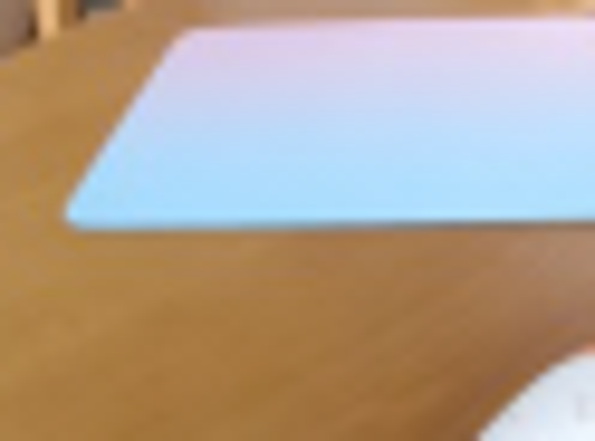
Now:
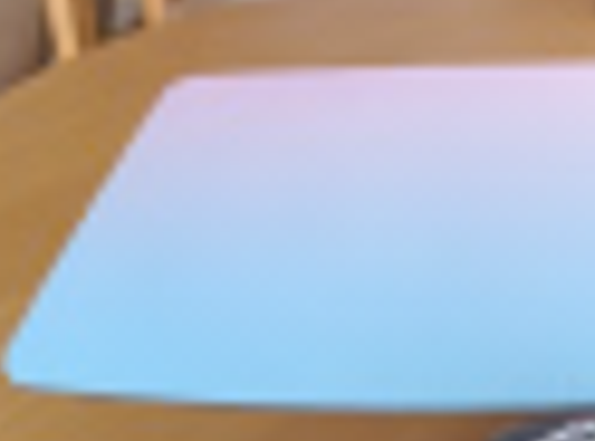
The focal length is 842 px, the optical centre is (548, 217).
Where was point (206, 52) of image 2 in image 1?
[205, 14]
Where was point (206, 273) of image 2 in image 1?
[229, 151]
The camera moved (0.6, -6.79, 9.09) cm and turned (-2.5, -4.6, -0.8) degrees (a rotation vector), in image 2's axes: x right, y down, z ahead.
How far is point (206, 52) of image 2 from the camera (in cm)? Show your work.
In image 1: (205, 14)
Lens distortion: too large to triangulate
Depth by eye: about 42.4 cm
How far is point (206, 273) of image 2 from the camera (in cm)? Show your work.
In image 1: (229, 151)
Lens distortion: too large to triangulate
Depth by eye: about 28.2 cm
